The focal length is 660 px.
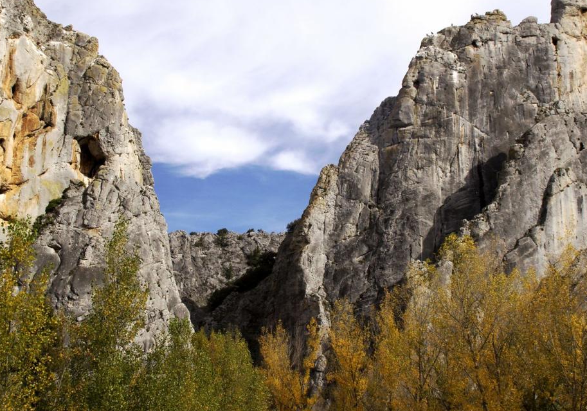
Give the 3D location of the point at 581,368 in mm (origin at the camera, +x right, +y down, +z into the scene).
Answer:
(8933, 5066, 20886)

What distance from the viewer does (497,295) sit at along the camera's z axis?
29.2 meters

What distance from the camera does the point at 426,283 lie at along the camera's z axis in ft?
135

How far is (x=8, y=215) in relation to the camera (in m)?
42.1

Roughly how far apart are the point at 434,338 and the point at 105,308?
1614 cm

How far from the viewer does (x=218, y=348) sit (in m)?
42.2

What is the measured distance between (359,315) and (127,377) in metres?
27.1

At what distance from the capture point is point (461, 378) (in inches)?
1100

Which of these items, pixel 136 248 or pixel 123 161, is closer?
pixel 136 248

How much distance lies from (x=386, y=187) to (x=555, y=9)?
23.2 meters

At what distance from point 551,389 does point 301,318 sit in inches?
1006

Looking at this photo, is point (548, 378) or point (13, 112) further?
point (13, 112)

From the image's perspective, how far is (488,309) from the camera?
28083mm

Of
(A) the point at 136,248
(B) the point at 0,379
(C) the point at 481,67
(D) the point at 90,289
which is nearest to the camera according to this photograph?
(B) the point at 0,379

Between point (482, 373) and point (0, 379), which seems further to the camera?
point (482, 373)

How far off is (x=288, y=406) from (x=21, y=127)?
2579cm

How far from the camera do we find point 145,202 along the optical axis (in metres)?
47.9

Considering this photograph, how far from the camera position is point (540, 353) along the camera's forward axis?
26.0 meters

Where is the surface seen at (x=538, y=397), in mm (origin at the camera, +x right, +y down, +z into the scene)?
(9411, 7365, 25835)

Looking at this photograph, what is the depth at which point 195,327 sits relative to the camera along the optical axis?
61.3m

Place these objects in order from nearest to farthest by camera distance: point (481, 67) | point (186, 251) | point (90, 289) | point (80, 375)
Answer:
point (80, 375), point (90, 289), point (481, 67), point (186, 251)

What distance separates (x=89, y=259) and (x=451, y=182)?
29.1 meters

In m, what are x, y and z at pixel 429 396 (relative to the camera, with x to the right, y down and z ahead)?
(6.01, 8.44, 29.50)
